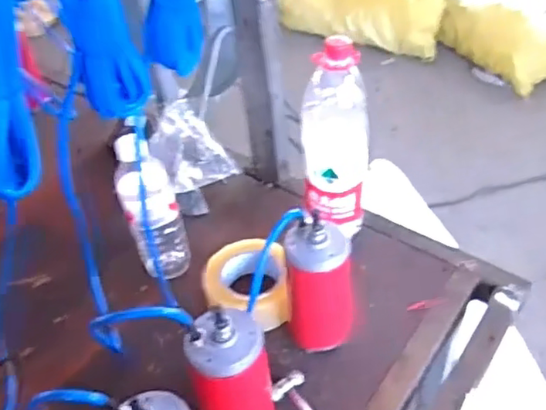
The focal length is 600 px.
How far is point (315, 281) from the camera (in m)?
0.700
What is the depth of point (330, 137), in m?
0.779
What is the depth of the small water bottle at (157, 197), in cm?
80.1
